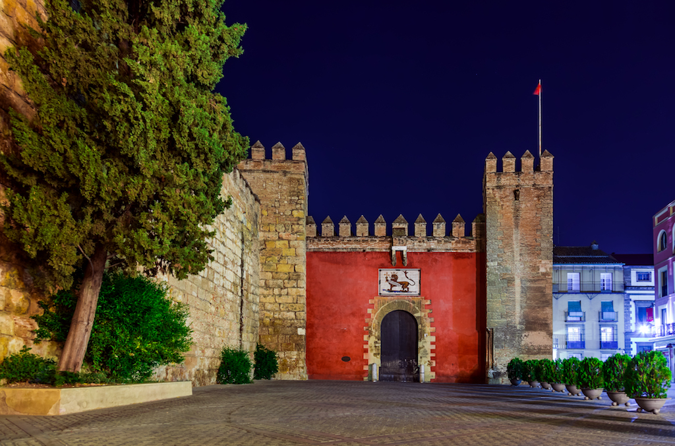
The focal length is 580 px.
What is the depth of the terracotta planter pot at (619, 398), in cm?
872.7
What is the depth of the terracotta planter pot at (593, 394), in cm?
983.6
